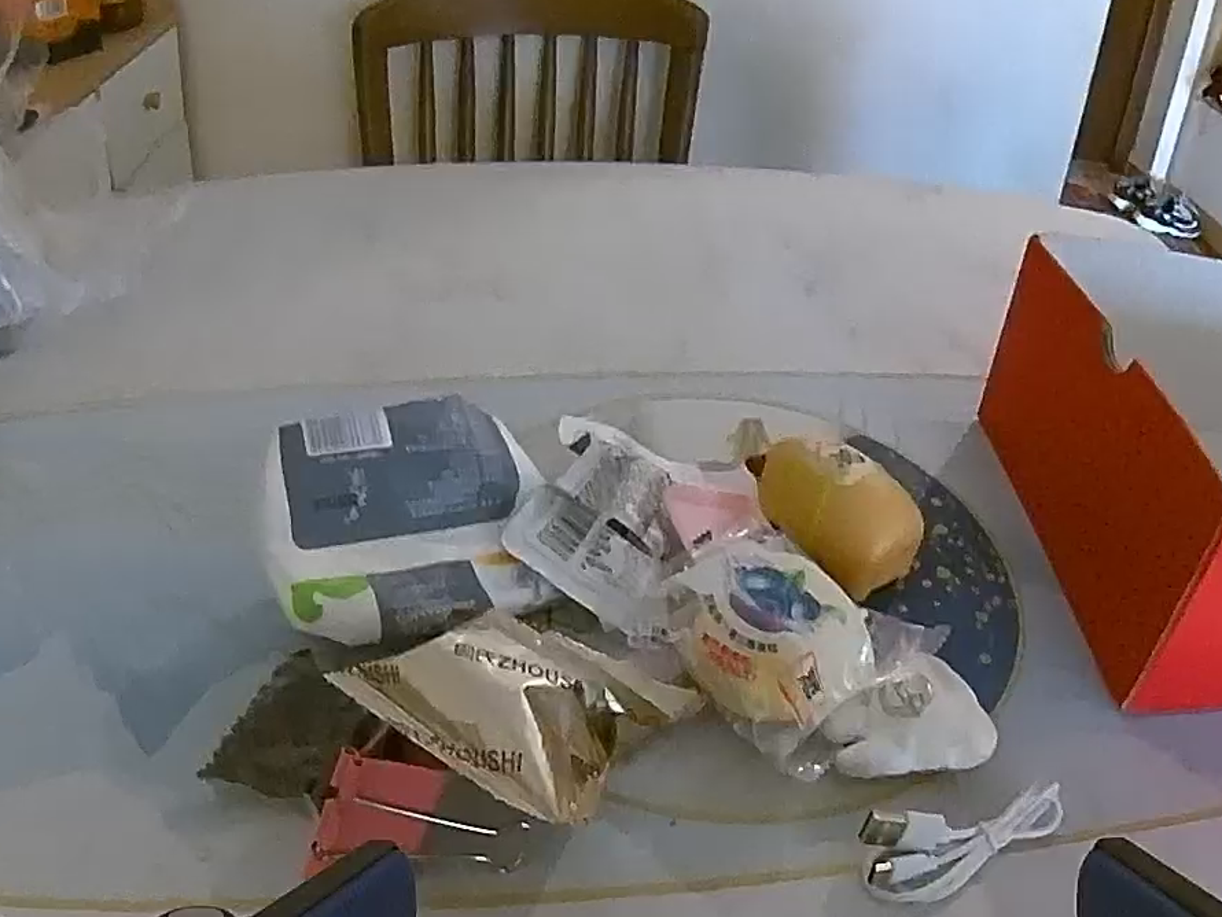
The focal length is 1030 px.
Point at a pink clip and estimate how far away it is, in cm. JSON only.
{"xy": [390, 803], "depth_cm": 27.8}
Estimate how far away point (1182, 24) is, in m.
2.630
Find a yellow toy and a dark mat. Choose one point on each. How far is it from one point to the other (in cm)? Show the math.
Yellow toy: pixel (843, 515), depth ≈ 39.6 cm
Dark mat: pixel (967, 570), depth ≈ 44.0 cm
Difference across the image ≈ 6.1 cm
Depth difference = 44.0 − 39.6 = 4.4 cm
Straight-line distance = √(difference across the image² + depth difference²) = √(6.1² + 4.4²) = 7.5 cm
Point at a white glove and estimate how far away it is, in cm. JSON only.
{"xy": [912, 728], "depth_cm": 34.2}
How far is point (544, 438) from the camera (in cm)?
47.2
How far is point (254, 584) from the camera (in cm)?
38.1
